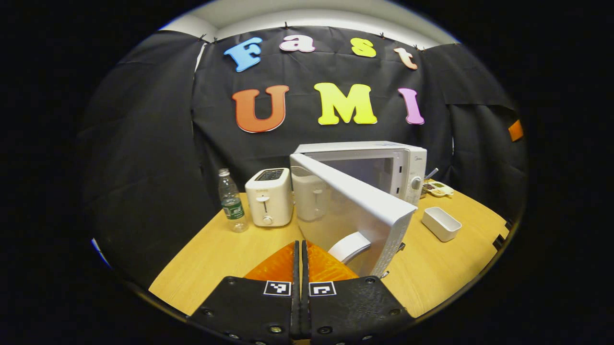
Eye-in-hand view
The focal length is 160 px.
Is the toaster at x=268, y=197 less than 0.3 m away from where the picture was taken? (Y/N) N
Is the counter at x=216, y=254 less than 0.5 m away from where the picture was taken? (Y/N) Y
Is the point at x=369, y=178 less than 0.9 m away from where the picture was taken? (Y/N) Y
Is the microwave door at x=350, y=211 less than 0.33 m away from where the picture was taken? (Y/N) Y
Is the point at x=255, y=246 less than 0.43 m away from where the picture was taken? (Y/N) Y
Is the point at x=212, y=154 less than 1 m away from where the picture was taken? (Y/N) Y
